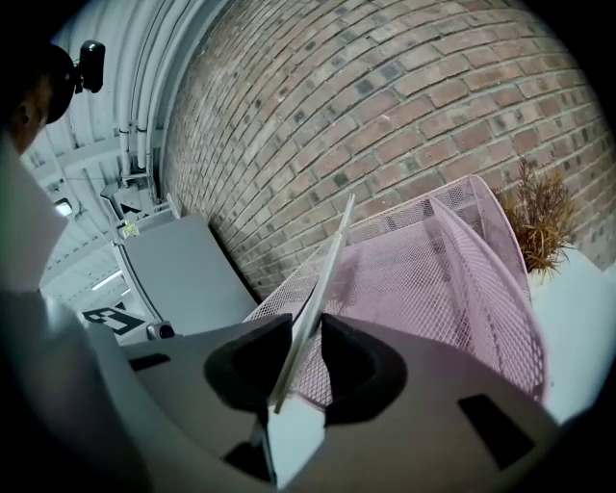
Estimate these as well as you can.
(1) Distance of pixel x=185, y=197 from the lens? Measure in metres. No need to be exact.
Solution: 0.99m
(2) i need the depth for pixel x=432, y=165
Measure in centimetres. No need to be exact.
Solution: 25cm
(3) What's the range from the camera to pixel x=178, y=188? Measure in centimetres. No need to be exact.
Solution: 100cm
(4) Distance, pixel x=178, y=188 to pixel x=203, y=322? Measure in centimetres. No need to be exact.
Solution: 117cm
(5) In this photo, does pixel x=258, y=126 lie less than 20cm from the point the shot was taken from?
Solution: No
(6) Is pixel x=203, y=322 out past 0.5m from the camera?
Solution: Yes
